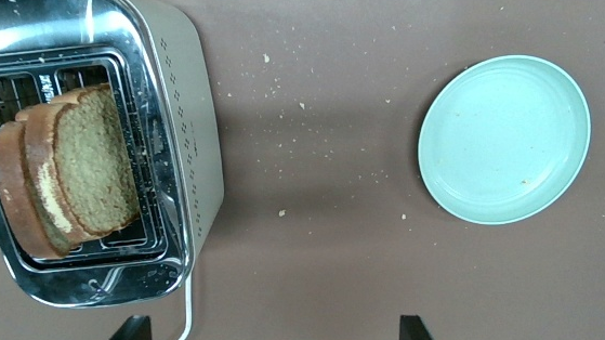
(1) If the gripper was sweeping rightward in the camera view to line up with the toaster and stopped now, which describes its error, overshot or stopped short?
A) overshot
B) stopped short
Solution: A)
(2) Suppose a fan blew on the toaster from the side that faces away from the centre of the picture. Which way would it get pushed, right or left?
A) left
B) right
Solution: B)
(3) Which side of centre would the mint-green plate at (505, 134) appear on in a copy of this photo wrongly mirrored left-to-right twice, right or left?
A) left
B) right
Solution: B)
